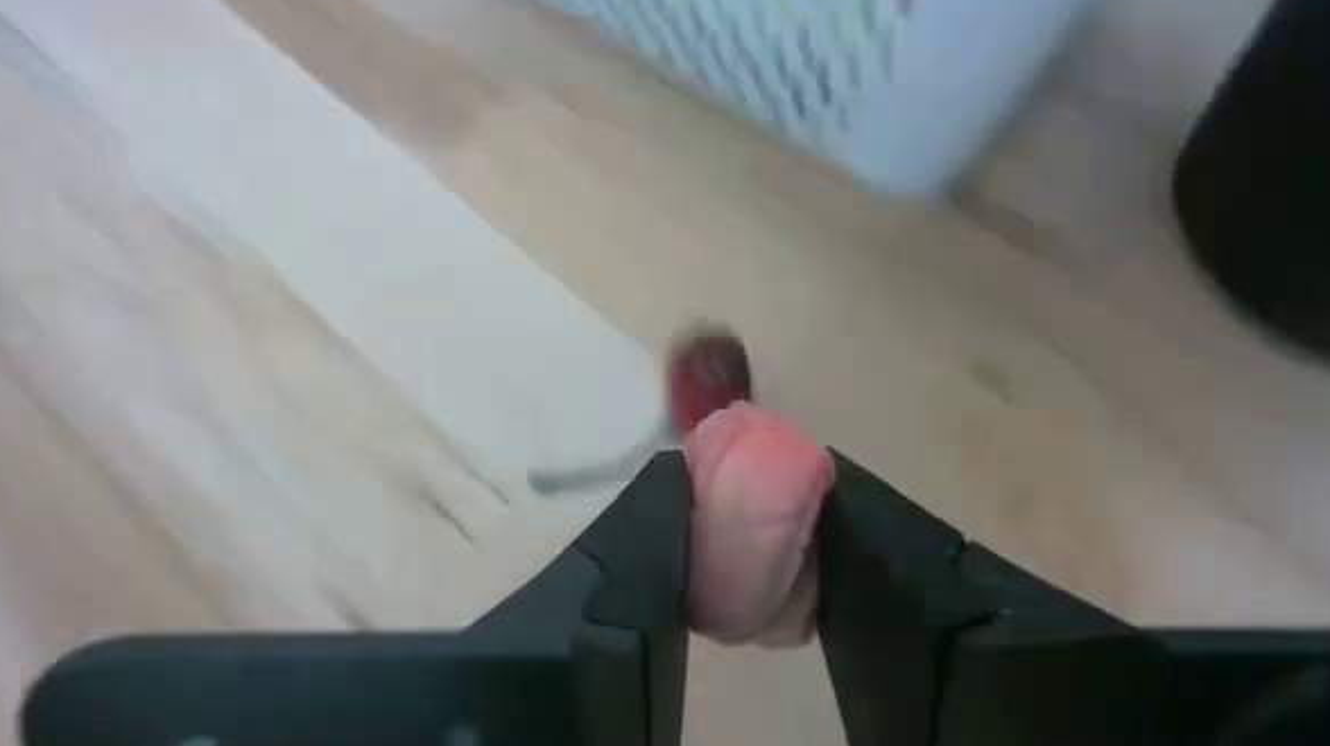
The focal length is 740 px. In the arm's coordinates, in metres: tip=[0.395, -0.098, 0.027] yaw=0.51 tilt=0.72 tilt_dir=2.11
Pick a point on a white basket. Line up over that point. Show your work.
White basket: pixel (869, 41)
Spot straight below the gripper: (747, 475)
Error right in the picture ≈ 0.028 m
Error up in the picture ≈ 0.089 m
Picture right, in the arm's axes = (cos(yaw), sin(yaw)) = (cos(0.51), sin(0.51)) = (0.873, 0.488)
Picture up, in the arm's axes = (-sin(yaw), cos(yaw)) = (-0.488, 0.873)
Move = error right · picture right + error up · picture up = 0.028 · (0.873, 0.488) + 0.089 · (-0.488, 0.873) = (-0.019, 0.091) m
New position = tip + move = (0.395, -0.098) + (-0.019, 0.091) = (0.376, -0.007) m
Distance to move = √((-0.019)² + 0.091²) = 0.093 m
Already lined up (within 0.02 m)? 0.093 ≥ 0.02, so no
